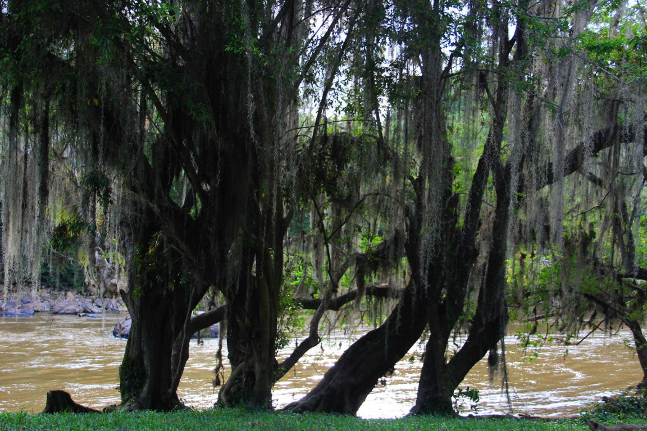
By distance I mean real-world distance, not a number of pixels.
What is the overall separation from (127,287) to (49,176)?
1759mm

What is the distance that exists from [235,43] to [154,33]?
102 centimetres

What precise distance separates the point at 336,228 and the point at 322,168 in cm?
99

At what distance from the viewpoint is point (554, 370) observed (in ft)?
52.9

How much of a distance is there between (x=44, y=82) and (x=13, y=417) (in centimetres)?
346

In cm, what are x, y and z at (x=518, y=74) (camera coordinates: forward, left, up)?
(719, -243, 175)

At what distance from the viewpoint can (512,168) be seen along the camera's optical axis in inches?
282

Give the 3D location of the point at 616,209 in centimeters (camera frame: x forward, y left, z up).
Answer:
(856, -434, 10)

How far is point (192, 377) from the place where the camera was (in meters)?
14.3

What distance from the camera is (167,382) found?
7713 millimetres

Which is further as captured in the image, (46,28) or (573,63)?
(573,63)

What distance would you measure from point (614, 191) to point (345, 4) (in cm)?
469

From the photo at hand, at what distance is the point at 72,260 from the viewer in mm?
7945

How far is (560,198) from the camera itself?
761 centimetres

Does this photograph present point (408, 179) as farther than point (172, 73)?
Yes

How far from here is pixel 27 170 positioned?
689 cm

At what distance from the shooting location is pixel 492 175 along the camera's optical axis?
27.0ft

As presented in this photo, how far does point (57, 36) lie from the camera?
243 inches

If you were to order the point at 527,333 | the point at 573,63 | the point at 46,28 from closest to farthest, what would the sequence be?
1. the point at 46,28
2. the point at 573,63
3. the point at 527,333

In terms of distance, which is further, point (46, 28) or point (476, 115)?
point (476, 115)

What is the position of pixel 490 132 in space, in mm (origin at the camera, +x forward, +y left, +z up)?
(7865, -2272, 1134)

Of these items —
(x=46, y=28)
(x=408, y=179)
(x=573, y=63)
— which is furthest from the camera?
(x=408, y=179)

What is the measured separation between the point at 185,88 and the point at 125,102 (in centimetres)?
65
